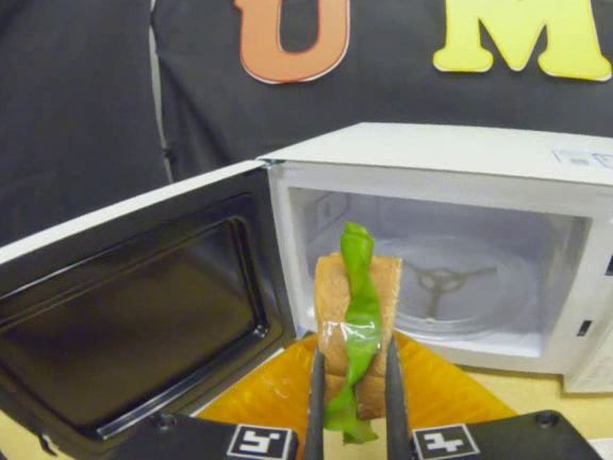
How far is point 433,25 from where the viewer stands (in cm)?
46.8

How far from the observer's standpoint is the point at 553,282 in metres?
0.290

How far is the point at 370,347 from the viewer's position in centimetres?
12.5

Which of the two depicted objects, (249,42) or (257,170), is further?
(249,42)

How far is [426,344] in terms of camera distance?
0.328m

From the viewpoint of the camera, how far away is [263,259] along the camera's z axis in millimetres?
348

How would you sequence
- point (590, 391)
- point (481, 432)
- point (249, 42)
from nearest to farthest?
point (481, 432), point (590, 391), point (249, 42)

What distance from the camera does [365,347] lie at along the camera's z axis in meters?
0.125

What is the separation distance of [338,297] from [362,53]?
0.575 meters

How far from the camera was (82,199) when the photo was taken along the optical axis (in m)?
0.831

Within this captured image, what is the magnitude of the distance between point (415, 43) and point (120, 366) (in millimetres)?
669

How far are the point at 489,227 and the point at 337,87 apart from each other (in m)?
0.399

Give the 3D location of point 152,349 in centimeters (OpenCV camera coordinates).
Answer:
(-13.8, 12.1, 26.3)

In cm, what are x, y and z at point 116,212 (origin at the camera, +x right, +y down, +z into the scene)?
(-14.3, -1.2, 22.7)

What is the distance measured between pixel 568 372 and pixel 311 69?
2.234ft

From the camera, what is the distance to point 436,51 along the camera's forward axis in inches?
19.48

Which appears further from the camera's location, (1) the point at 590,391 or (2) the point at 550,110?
(2) the point at 550,110

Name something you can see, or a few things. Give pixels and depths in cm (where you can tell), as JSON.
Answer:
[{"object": "white microwave oven", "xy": [511, 260], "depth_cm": 43.1}, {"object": "glass turntable", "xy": [447, 281]}, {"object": "green lettuce leaf", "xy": [357, 313], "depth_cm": 13.3}]
